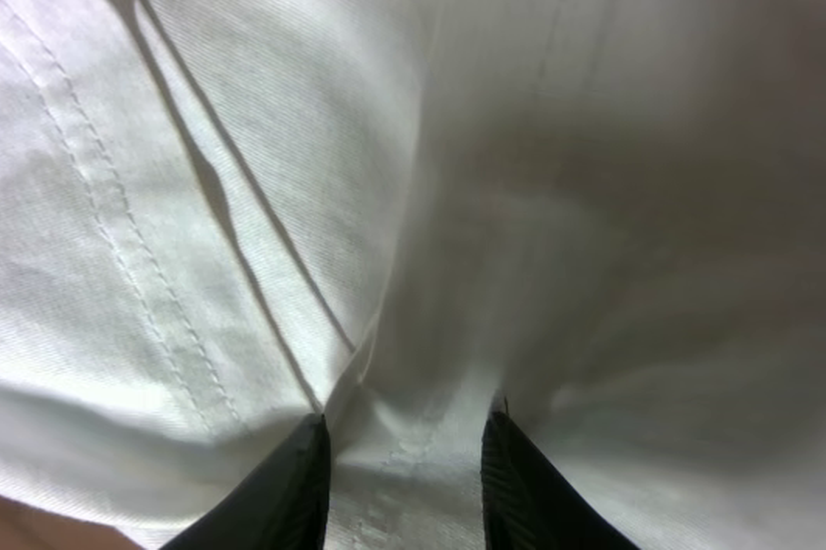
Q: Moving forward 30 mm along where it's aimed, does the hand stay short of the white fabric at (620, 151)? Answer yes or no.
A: no
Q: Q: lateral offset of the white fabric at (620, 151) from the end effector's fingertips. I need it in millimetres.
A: Approximately 36 mm to the right.
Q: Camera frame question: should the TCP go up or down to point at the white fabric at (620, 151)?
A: Camera frame says up.
